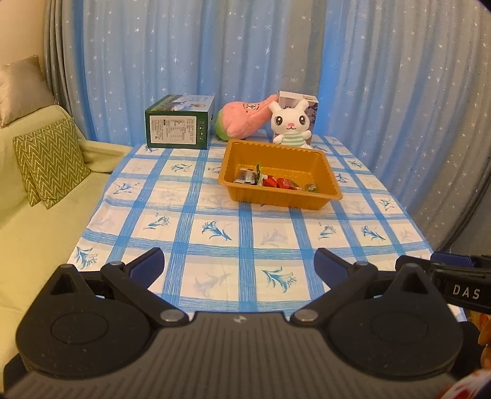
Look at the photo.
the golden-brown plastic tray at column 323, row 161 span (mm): 282
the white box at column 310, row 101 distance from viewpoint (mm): 702
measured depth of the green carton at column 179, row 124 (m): 0.685
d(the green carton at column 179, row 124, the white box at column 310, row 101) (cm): 43.7
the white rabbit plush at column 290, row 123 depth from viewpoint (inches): 26.8
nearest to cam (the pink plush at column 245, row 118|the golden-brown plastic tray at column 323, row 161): golden-brown plastic tray
